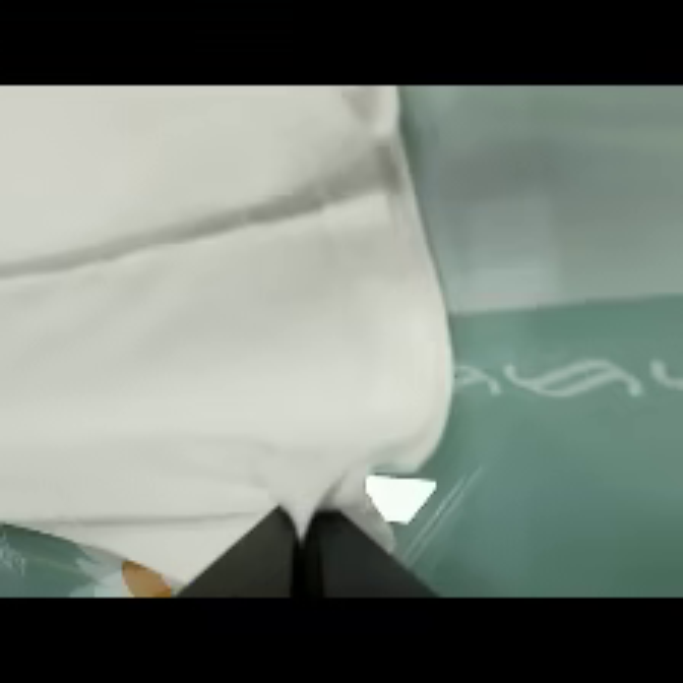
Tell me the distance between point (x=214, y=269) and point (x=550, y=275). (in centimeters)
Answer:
~10.0 centimeters
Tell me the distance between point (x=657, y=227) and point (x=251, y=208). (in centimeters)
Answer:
~10.9 centimeters
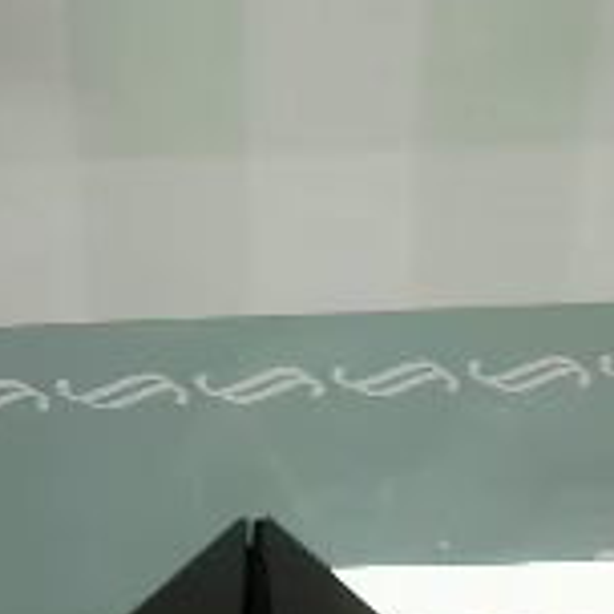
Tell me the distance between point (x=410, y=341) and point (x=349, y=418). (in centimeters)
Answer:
~2.8 centimeters
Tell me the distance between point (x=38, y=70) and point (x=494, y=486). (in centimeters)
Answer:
~17.5 centimeters
